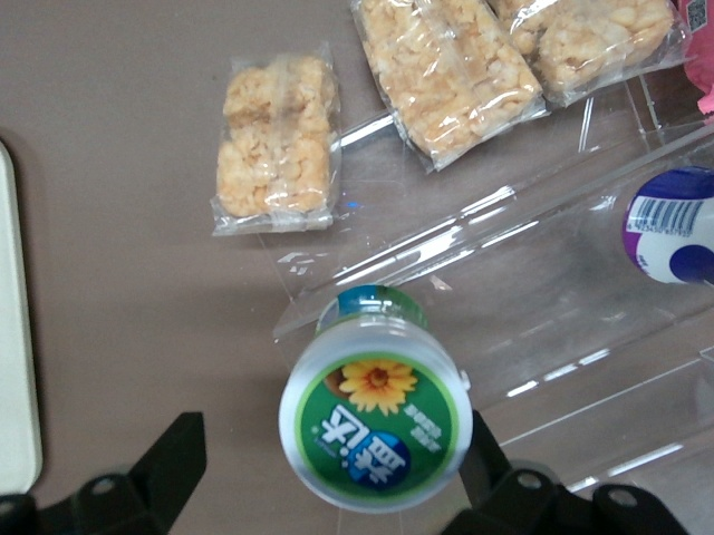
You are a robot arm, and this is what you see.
Question: What's the camera's distance to the point at x=623, y=36 in mm?
Answer: ~209 millimetres

Question: What distance separates the point at x=675, y=388 from the camera in mm?
Answer: ~295 millimetres

Question: Between the point at x=623, y=36 and the point at x=26, y=70, how far is it in mm?
Answer: ~353 millimetres

